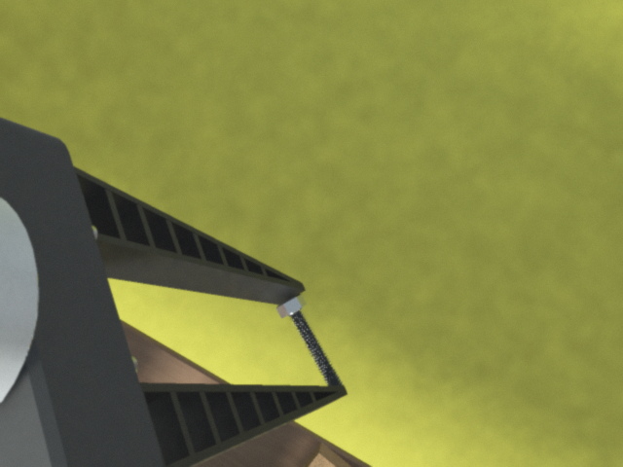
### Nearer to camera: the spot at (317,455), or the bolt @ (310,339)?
The bolt @ (310,339)

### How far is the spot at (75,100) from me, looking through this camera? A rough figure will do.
Approx. 159 centimeters

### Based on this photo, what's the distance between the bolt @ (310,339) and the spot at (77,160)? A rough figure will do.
Approx. 138 centimeters

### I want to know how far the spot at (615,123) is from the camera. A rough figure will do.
Approx. 154 centimeters

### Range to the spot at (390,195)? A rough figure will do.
Approx. 154 centimeters

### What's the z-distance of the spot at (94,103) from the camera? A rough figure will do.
Approx. 159 centimeters

